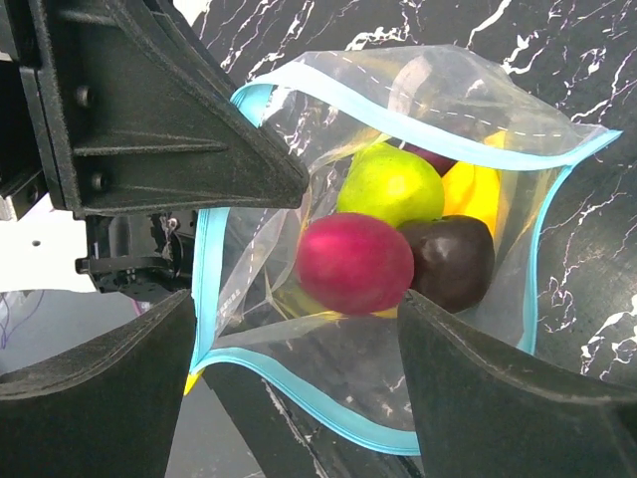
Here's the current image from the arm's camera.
pixel x=492, y=246 camera depth ... 25.8 cm.
measured distance pixel x=56, y=97 to pixel x=268, y=433 ... 36.1 cm.
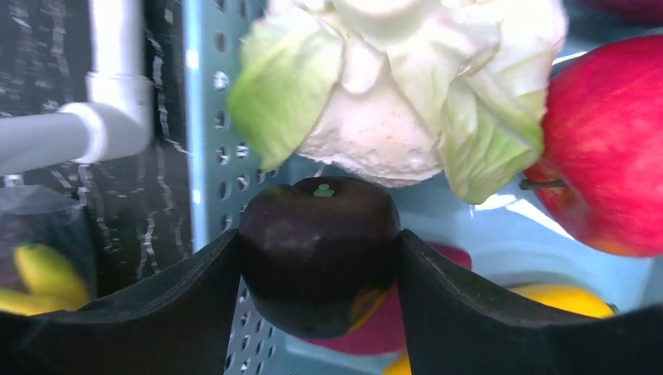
pixel x=263, y=35 camera depth ... 13.2 cm.
measured distance pixel x=263, y=35 to pixel x=129, y=143 ... 13.1 cm.
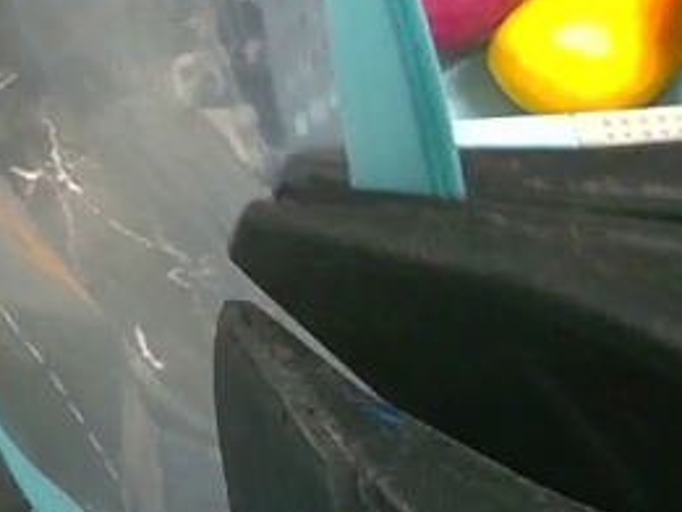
pixel x=364, y=118 camera depth ... 12.1 cm.
measured distance pixel x=479, y=286 to pixel x=455, y=37 ... 30.6 cm.
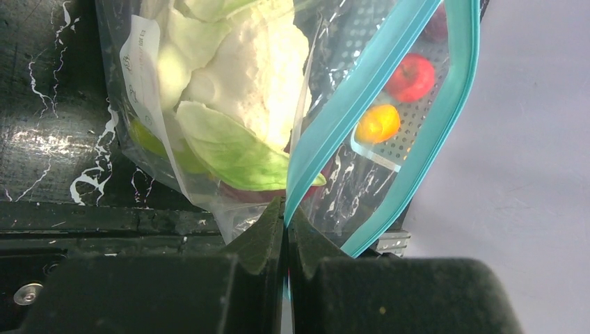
pixel x=69, y=84 camera depth ... 23.2 cm.
measured distance pixel x=60, y=108 to pixel x=524, y=187 ... 85.6 cm.
